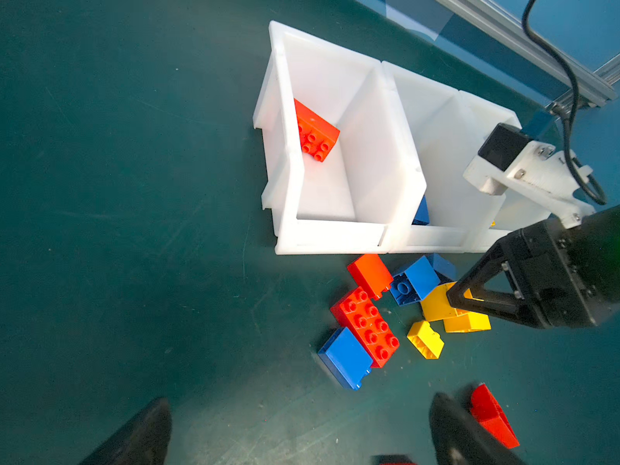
<question>What's the depth of the bins at (330, 237) in this frame? Give it in inches.</question>
<answer>8.9 inches</answer>
<question>how much farther is the spot at (123, 183) compared to the spot at (14, 332)
Give it in inches.</question>
<answer>2.3 inches</answer>
<question>Which one is more distant from the lens: the spot at (508, 385) or the spot at (427, 335)?</question>
<answer>the spot at (508, 385)</answer>
<question>The spot at (501, 376) vs the spot at (320, 275), which is nearer the lens?</question>
<answer>the spot at (320, 275)</answer>
<question>i need the depth for the spot at (60, 358)
Give it in inches.</question>
<answer>5.9 inches</answer>
